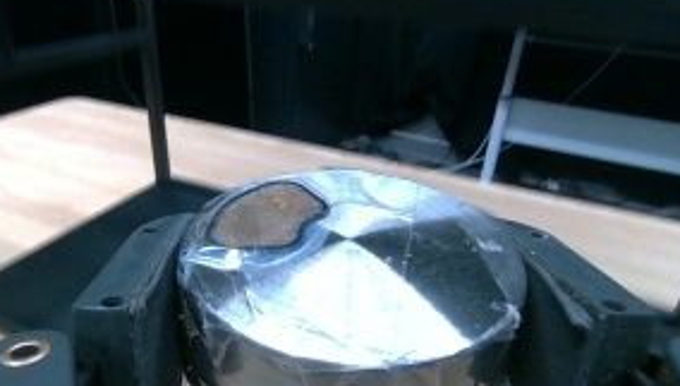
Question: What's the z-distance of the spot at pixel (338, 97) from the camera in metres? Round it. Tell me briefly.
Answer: 2.1 m or so.

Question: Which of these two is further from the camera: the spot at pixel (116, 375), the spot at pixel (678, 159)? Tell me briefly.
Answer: That would be the spot at pixel (678, 159).

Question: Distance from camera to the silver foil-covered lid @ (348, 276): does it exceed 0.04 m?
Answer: Yes

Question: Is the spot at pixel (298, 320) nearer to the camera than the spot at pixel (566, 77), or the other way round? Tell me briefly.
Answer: Going with the spot at pixel (298, 320).

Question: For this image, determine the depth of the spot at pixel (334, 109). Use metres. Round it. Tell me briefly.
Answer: It's 2.0 m away.

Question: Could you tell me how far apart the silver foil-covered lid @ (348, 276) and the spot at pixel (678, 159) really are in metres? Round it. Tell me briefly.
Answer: Around 1.6 m, point to point.

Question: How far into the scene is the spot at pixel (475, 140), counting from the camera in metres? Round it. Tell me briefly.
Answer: I'd say 1.8 m.

